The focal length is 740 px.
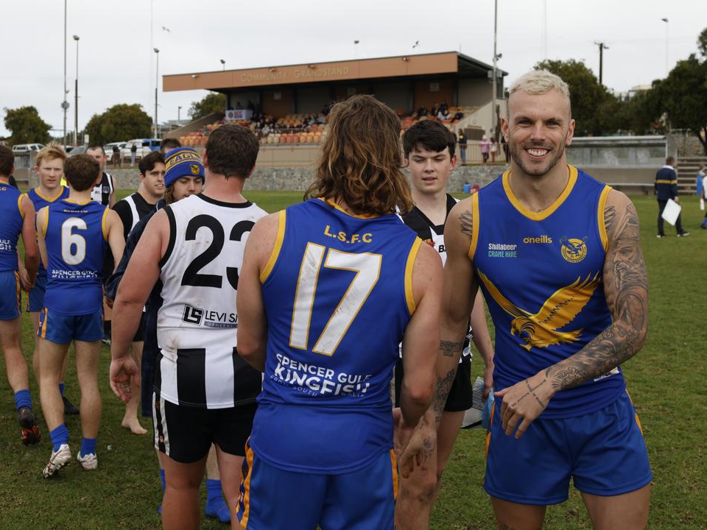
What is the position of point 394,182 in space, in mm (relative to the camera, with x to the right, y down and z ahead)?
(154, -309, 2778)

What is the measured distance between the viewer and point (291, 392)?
2.68 meters

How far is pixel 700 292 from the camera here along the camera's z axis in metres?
12.6

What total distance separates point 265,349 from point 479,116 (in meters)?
52.8

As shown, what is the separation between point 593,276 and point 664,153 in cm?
3650

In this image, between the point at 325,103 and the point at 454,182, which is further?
the point at 325,103

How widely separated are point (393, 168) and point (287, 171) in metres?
43.0

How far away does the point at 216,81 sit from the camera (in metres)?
64.5

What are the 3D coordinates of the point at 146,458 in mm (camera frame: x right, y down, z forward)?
(-1632, 1527, 5784)

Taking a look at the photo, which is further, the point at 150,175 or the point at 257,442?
the point at 150,175

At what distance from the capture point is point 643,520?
3025 millimetres

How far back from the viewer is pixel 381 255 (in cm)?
268

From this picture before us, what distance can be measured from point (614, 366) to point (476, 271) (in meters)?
0.72

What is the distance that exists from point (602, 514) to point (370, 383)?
1.15m

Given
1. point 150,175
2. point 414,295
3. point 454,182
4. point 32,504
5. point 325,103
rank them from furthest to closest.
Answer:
point 325,103 → point 454,182 → point 150,175 → point 32,504 → point 414,295

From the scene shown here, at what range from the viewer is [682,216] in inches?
1010

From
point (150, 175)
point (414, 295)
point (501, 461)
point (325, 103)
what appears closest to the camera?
point (414, 295)

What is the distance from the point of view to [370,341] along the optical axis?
8.74 feet

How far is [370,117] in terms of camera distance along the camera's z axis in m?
2.77

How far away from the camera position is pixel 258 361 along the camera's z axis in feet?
9.69

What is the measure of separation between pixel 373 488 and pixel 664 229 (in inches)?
870

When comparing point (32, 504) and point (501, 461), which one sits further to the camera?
point (32, 504)

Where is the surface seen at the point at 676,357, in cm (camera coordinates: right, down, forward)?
(372, 106, 855)
